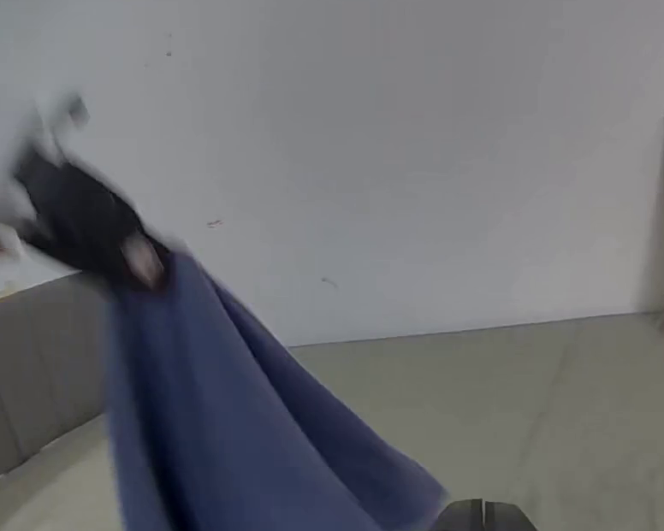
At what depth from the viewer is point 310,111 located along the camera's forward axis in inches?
51.36

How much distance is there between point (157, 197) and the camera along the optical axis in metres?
1.544

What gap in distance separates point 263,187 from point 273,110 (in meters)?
0.217

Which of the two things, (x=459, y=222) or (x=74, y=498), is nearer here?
(x=74, y=498)

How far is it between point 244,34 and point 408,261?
2.682 ft

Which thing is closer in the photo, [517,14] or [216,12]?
[517,14]

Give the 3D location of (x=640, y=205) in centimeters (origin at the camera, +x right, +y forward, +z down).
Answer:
(74.9, 102.8, -16.4)

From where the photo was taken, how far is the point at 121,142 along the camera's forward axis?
61.73 inches

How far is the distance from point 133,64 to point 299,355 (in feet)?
3.603

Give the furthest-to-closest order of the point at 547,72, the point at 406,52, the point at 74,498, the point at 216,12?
the point at 216,12 > the point at 406,52 > the point at 547,72 > the point at 74,498

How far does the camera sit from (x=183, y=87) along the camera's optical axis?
56.77 inches

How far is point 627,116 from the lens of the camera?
100.4 centimetres

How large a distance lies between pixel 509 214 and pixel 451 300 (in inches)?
10.84

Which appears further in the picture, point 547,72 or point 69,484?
point 547,72

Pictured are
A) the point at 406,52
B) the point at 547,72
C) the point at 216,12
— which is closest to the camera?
the point at 547,72

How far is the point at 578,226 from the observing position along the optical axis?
1.097 m

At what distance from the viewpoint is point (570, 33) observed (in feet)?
3.349

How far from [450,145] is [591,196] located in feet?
1.244

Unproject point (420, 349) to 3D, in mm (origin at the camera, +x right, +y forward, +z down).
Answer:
(209, 1144, 201)

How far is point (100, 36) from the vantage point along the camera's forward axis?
5.067 ft

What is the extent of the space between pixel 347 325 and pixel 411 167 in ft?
1.546

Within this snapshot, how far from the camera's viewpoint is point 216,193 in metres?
1.456

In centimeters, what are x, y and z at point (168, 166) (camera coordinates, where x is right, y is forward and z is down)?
(-53.0, 150.8, -31.1)
